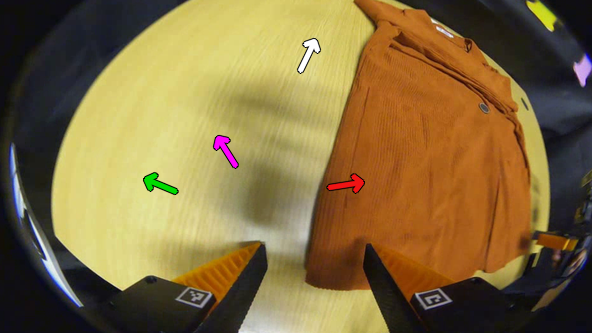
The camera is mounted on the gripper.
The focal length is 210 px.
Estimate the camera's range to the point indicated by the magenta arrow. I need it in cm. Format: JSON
{"estimate_cm": 16.1}
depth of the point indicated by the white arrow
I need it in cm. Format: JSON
{"estimate_cm": 19.0}
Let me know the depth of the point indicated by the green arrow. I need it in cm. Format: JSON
{"estimate_cm": 15.0}
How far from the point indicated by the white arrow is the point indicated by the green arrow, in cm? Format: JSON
{"estimate_cm": 23.4}
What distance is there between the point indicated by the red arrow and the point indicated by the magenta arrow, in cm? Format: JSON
{"estimate_cm": 12.3}
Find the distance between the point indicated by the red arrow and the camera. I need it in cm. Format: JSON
{"estimate_cm": 15.2}
